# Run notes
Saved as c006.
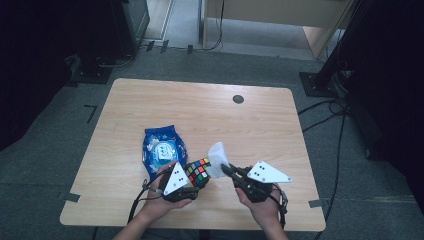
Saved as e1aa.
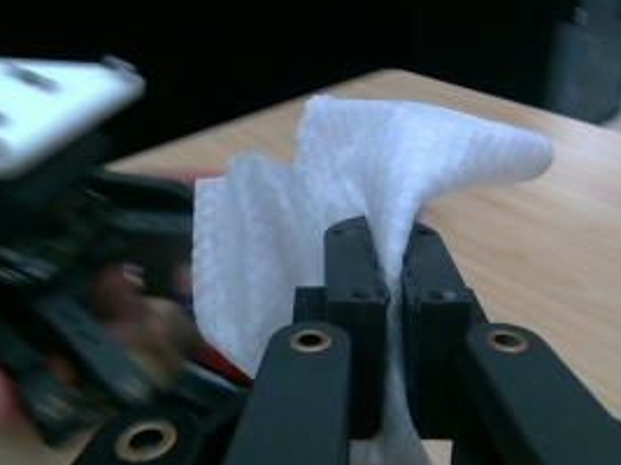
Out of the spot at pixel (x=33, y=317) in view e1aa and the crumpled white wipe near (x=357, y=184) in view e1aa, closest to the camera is the crumpled white wipe near (x=357, y=184) in view e1aa.
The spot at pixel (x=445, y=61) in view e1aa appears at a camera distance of 58.6in.
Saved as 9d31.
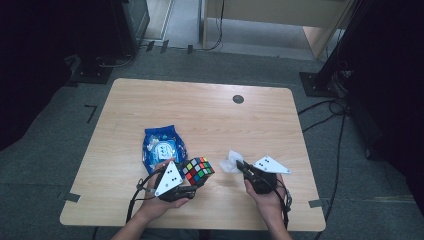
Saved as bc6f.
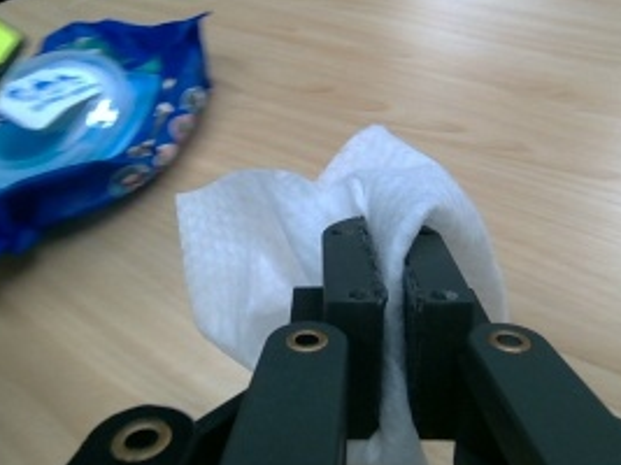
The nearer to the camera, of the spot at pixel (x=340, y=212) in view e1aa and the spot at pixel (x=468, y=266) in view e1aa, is the spot at pixel (x=340, y=212) in view e1aa.
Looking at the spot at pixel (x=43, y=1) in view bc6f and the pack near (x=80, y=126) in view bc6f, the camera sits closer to the pack near (x=80, y=126) in view bc6f.
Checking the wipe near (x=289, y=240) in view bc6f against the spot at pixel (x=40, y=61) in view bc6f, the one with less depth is the wipe near (x=289, y=240) in view bc6f.
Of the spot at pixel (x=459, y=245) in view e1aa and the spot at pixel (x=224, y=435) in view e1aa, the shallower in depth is the spot at pixel (x=224, y=435) in view e1aa.
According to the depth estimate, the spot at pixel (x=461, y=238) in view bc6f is 4.2in from the camera.
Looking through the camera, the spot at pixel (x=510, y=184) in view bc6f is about 9.8in away.
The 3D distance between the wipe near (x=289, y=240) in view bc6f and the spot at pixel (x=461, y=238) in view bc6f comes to 1.7in.
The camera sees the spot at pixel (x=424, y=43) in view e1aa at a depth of 59.3in.
